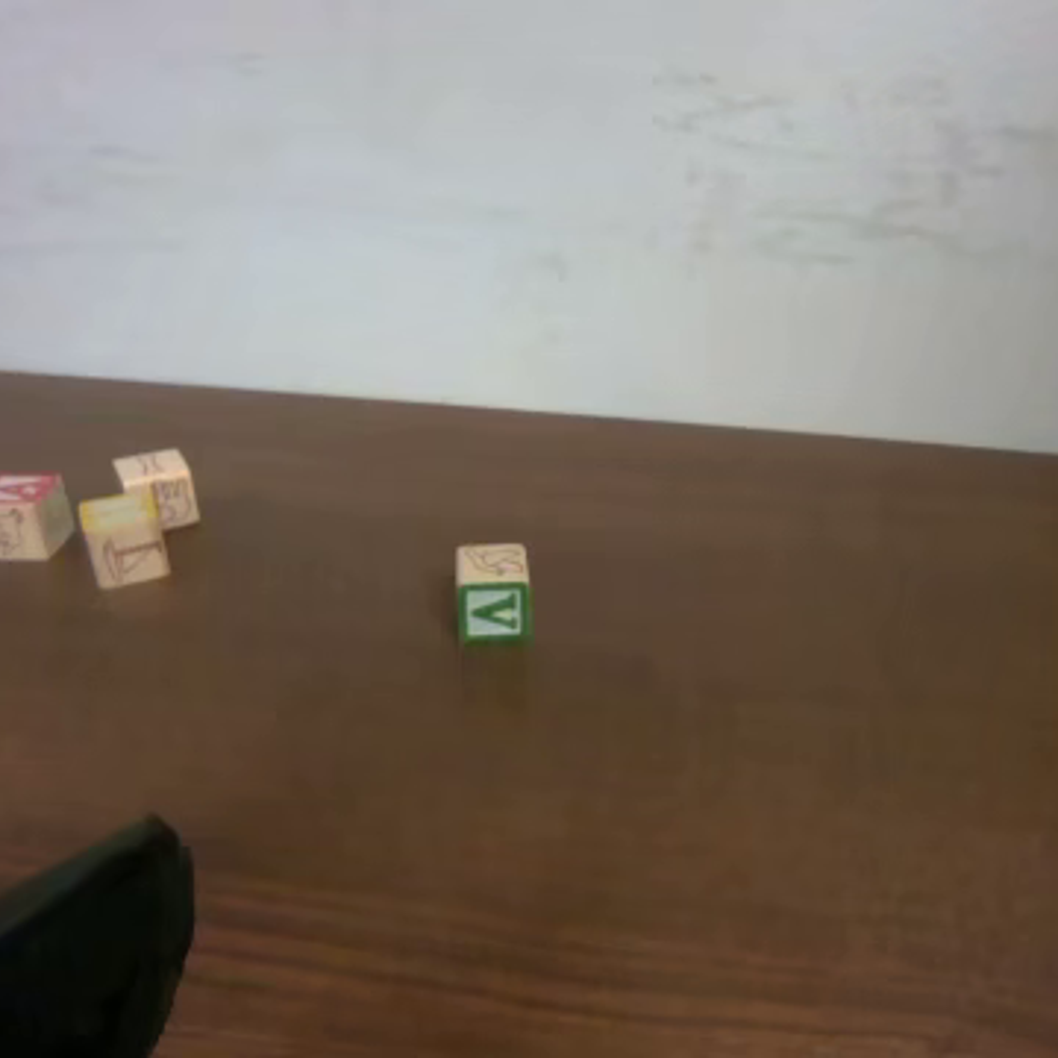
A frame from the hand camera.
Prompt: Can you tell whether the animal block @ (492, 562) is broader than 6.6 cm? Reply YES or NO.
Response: NO.

